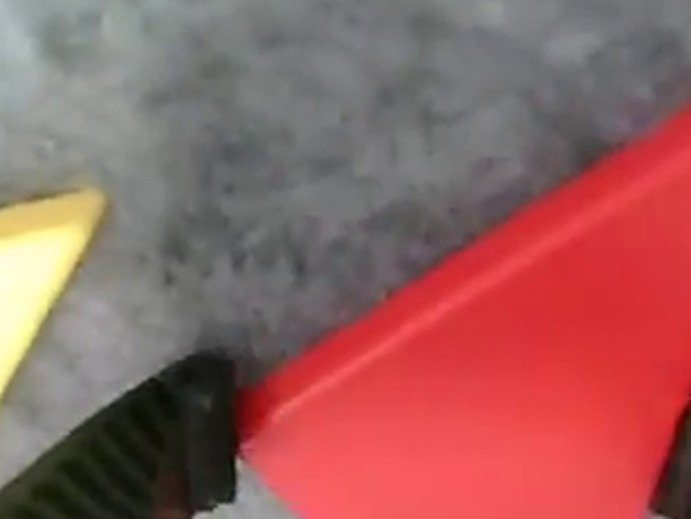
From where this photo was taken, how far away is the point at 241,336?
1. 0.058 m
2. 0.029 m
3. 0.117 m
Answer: 3
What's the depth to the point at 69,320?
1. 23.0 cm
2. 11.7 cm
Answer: 2
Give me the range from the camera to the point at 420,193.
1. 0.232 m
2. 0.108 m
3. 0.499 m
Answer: 2
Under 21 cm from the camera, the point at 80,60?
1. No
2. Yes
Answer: 2
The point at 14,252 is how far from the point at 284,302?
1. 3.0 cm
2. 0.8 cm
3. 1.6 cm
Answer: 1
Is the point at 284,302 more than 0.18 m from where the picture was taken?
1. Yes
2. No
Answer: 2
